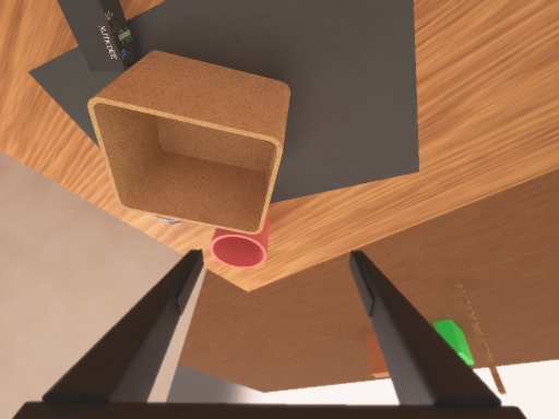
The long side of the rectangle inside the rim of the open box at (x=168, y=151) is 14.2 centimeters.
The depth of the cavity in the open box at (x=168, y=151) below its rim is 10.4 centimeters.
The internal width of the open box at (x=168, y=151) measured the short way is 11.5 centimeters.
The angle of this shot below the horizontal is 44°.
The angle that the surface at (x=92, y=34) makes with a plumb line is 90°.
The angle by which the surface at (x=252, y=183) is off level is 90°.
